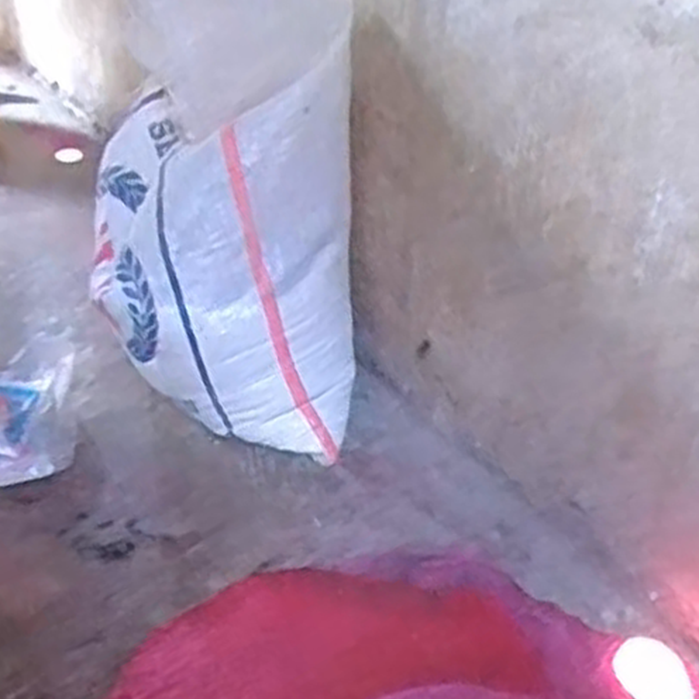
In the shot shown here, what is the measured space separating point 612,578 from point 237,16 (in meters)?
0.671

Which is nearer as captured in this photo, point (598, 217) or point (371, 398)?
point (598, 217)

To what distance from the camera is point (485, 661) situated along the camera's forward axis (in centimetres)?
82.3

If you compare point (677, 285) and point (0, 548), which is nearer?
point (677, 285)

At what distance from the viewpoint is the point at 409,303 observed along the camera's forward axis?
1137 millimetres

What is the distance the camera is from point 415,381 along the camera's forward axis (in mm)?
1146

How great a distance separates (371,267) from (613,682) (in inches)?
22.53

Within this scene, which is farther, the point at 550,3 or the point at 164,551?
the point at 164,551

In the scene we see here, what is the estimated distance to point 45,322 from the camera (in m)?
1.329

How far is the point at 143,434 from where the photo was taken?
1.109 m

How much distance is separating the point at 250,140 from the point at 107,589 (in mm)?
460

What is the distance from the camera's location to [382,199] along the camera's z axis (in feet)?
3.779

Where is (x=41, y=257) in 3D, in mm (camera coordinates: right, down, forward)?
(-436, -129, 1418)

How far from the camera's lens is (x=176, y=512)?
1001mm

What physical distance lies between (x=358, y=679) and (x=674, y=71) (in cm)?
53.8

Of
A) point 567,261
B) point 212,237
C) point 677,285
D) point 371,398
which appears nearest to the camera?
point 677,285

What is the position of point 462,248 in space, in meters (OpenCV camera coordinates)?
(0.117, -0.103, 1.033)

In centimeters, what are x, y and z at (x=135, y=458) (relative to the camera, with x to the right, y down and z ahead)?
(-23.5, 12.0, 107.5)

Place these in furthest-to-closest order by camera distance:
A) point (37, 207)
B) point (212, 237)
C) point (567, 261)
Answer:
point (37, 207) → point (212, 237) → point (567, 261)

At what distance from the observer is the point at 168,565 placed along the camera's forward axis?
934mm

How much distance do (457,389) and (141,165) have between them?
0.430 meters

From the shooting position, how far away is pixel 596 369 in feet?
2.999

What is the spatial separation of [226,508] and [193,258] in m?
0.260
